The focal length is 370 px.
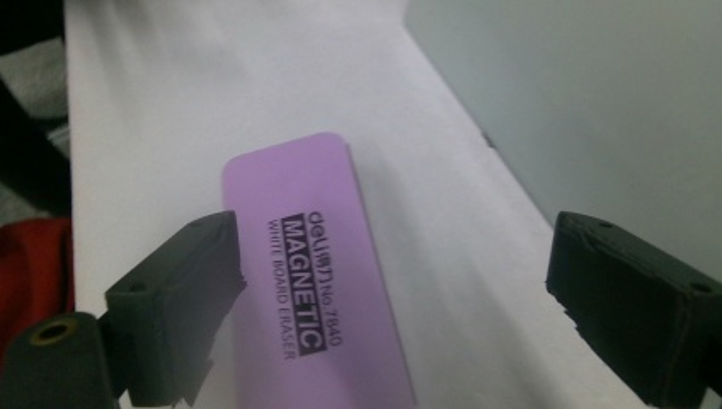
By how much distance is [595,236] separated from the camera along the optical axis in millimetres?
78

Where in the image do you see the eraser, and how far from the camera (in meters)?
[319, 290], 0.118 meters

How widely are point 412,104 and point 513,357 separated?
11.8 centimetres

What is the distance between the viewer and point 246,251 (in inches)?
5.02

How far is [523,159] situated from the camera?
150 mm

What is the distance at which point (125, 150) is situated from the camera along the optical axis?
19.4 cm

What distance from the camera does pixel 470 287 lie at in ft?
0.456

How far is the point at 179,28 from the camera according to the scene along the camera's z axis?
23.4 centimetres

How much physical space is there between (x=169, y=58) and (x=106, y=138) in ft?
0.201

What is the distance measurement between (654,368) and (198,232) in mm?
93

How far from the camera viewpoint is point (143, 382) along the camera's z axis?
61 mm

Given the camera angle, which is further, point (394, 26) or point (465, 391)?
point (394, 26)

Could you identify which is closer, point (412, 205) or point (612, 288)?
point (612, 288)

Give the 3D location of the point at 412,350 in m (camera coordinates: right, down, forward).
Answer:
(0.019, 0.052, 0.132)

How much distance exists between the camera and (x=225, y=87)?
205 mm

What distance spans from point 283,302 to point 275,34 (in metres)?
0.169

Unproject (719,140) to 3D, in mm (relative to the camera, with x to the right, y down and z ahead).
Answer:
(91, -16, 93)

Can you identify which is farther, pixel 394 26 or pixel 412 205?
pixel 394 26
